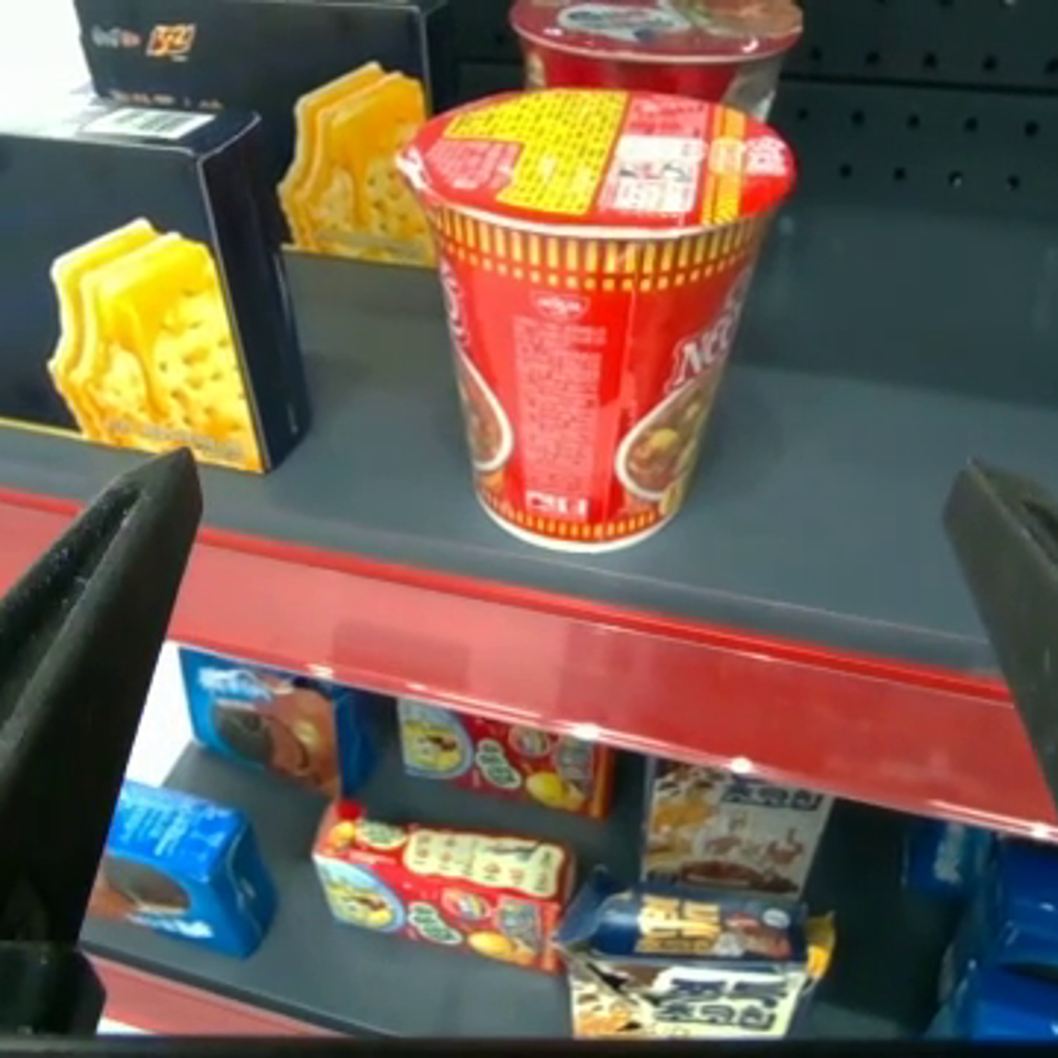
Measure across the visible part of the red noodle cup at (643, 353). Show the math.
Real size ≈ 11.5 cm
Opposite edges: (578, 88), (681, 508)
Size in the image = √((681 − 578)² + (508 − 88)²) = 432 px
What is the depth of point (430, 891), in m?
0.530
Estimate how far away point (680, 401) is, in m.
0.236
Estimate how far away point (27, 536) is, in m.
0.298
